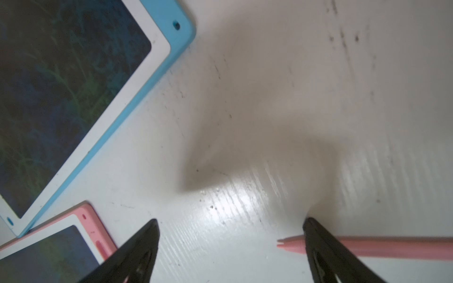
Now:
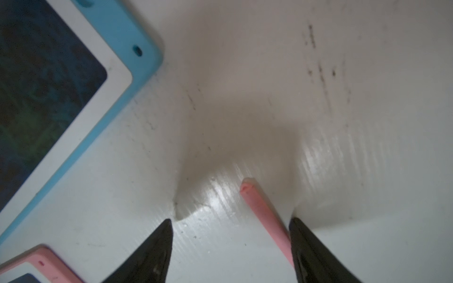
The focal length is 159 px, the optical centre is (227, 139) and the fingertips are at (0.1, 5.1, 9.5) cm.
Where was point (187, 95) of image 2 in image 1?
[214, 65]
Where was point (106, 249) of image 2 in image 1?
[134, 211]
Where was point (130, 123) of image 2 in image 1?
[165, 92]
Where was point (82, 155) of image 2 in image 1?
[125, 119]
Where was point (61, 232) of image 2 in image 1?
[102, 191]
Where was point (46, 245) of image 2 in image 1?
[89, 202]
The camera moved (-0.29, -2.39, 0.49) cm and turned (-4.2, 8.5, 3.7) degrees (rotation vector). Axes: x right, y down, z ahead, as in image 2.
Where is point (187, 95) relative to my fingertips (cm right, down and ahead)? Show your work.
Match in image 1: (214, 65)
Lens distortion: small
With the camera's turn undone = (214, 65) rotated by (4.2, -8.5, -3.7) degrees = (183, 50)
Parallax in y = 50 − 95 = -45 px
Pixels from centre = 50 − 139 = -89 px
Depth = (focal length × move down − pixels from centre × move ahead) ÷ parallax = (159 × (-2.39) − (-89) × 0.49) ÷ (-45) = (-380.01 − (-43.61)) ÷ (-45) = -336.4 ÷ (-45) = 7.5 cm
Right of the camera ≈ -1.9 cm
Down from the camera ≈ -1.9 cm
From the fingertips = (right, down, depth) − fingertips = (-1.9, -1.9, 7.5) − (0.1, 5.1, 9.5) = (-2.0, -7.0, -2.0) cm
Is that point where the fingertips would close? no
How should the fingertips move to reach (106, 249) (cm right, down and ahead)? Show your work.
Match in image 1: (134, 211)
Lens distortion: small
With the camera's turn undone = (134, 211) rotated by (4.2, -8.5, -3.7) degrees = (108, 211)
Parallax in y = 211 − 249 = -38 px
Pixels from centre = 211 − 139 = 72 px
Depth = (focal length × move down − pixels from centre × move ahead) ÷ parallax = (159 × (-2.39) − 72 × 0.49) ÷ (-38) = (-380.01 − 35.28) ÷ (-38) = -415.29 ÷ (-38) = 10.9 cm
Right of the camera ≈ -8.4 cm
Down from the camera ≈ 7.1 cm
From the fingertips = (right, down, depth) − fingertips = (-8.4, 7.1, 10.9) − (0.1, 5.1, 9.5) = (-8.5, 2.0, 1.4) cm
Is that point where the fingertips would close? no
